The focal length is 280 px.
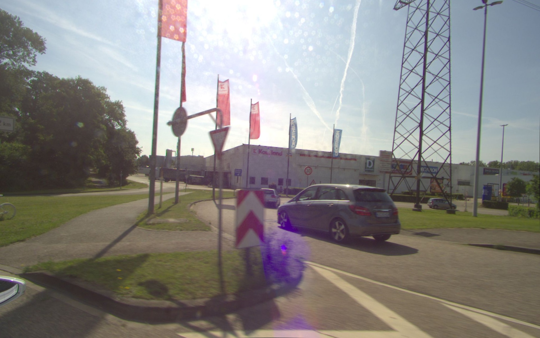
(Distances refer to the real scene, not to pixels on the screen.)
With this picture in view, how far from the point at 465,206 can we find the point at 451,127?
22.7 meters

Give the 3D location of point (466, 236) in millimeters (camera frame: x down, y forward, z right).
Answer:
(1962, 9030, 6414)

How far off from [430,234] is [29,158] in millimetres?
45817

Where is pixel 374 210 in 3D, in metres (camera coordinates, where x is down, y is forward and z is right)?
(0.83, 6.60, 2.49)

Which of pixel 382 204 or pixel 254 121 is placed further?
pixel 254 121

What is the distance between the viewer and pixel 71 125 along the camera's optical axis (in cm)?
4096

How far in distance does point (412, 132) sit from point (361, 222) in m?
28.9

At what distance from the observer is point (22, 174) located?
33.1m

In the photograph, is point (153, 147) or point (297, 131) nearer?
point (153, 147)

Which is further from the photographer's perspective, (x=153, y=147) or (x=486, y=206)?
(x=486, y=206)

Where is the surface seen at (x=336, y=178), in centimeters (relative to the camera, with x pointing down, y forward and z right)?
(116, 6844, 1646)

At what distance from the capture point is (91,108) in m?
40.9

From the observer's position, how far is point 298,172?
64.8 metres

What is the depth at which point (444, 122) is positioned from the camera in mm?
31214

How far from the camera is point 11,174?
3157 cm

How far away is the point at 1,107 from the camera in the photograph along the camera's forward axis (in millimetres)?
48339

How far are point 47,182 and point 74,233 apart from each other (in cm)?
3630

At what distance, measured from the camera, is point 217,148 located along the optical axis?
15.4 ft

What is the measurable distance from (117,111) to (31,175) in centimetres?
1913

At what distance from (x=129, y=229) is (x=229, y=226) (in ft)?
10.1

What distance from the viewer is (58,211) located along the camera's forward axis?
12.7 m

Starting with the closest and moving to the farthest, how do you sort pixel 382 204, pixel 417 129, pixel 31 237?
pixel 382 204, pixel 31 237, pixel 417 129

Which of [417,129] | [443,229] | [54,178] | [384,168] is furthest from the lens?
[54,178]
